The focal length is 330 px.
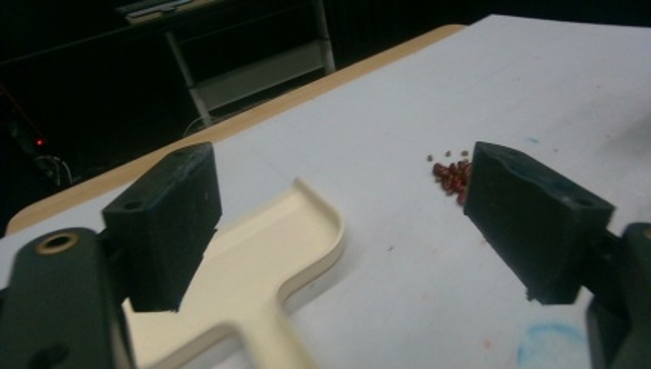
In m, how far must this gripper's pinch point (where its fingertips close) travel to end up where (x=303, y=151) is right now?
0.262

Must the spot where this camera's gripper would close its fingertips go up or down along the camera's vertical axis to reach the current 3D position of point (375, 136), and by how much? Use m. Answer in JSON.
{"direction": "up", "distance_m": 0.048}

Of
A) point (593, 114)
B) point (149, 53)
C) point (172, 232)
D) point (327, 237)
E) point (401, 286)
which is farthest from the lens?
point (149, 53)

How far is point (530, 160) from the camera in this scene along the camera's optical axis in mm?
87

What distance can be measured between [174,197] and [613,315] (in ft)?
0.300

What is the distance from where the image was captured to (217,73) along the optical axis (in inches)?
63.72

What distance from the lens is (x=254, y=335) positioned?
0.677ft

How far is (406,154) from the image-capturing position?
32.6cm

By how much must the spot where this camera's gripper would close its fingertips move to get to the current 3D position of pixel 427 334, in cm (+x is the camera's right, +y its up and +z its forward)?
(5.3, -8.9, 8.0)

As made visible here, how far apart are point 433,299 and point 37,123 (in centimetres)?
193.3

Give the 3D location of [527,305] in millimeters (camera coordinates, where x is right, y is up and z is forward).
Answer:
(116, -69, 190)

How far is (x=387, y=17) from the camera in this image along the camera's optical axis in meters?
1.777

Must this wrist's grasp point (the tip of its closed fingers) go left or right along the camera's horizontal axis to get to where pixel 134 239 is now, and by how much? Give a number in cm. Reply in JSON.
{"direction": "left", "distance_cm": 4.5}

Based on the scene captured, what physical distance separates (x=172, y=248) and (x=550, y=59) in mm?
518

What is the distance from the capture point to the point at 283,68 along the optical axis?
1.814 metres

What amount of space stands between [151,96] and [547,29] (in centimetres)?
157.9

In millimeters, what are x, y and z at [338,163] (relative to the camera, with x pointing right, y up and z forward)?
(13, 21, 335)

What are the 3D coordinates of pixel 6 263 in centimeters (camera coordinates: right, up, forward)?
(-29.3, -7.2, 30.5)

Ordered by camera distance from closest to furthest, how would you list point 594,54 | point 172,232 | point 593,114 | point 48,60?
1. point 172,232
2. point 593,114
3. point 594,54
4. point 48,60

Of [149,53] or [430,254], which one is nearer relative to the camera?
[430,254]

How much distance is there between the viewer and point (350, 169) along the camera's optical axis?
32.3cm

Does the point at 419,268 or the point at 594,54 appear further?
the point at 594,54

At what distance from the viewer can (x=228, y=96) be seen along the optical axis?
1.706m

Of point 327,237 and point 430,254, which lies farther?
point 327,237

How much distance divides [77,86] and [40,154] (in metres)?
0.345

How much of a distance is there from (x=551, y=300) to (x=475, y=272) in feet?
0.486

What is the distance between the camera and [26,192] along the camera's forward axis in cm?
115.5
